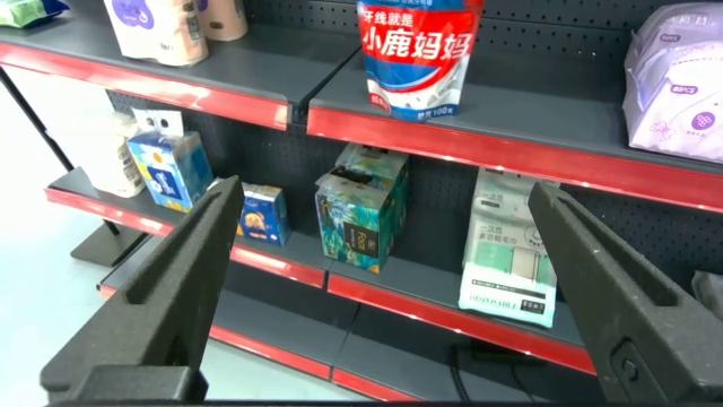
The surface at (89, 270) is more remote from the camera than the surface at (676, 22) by 31.6 in.
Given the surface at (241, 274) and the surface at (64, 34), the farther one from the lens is the surface at (241, 274).
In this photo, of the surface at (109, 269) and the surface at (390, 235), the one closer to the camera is the surface at (390, 235).
